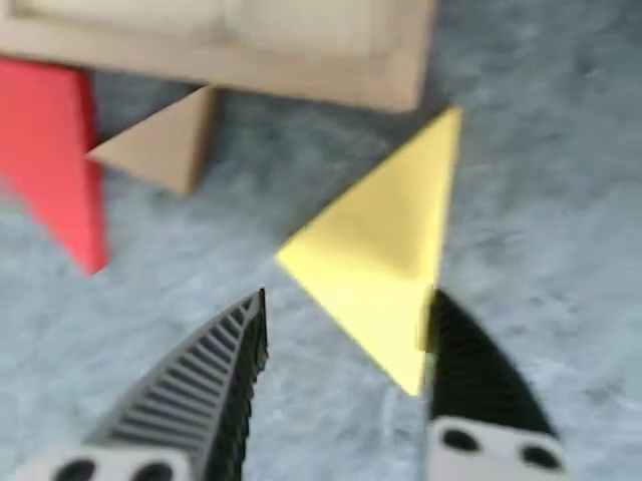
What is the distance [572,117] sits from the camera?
0.125 metres

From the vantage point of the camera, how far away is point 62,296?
19.5cm

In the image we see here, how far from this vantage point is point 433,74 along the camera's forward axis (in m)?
0.127

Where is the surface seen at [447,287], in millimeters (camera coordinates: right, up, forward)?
(43, -14, 153)

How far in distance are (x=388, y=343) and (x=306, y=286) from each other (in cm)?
3.6

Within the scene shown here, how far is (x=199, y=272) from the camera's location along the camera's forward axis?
0.173 m

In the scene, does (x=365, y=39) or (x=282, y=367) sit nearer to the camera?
(x=365, y=39)

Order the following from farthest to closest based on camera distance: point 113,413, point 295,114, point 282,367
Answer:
point 282,367 → point 295,114 → point 113,413

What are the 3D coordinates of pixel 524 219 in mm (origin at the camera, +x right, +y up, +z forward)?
(62, 8, 139)

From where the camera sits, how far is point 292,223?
0.156m

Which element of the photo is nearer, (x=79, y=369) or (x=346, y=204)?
(x=346, y=204)

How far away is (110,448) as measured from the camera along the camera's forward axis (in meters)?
0.074

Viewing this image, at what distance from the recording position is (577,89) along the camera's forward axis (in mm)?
121

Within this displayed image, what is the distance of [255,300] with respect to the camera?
119mm

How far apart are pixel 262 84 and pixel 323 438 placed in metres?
0.146

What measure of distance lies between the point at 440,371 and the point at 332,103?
83mm

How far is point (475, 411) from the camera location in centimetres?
8.3

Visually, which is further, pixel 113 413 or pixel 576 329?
pixel 576 329

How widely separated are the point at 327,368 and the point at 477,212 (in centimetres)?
8.4

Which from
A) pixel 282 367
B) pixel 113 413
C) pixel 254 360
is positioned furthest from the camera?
pixel 282 367

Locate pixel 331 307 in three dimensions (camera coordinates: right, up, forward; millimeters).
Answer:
(4, -22, 162)

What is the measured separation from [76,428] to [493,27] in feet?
0.837

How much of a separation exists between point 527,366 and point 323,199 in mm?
92
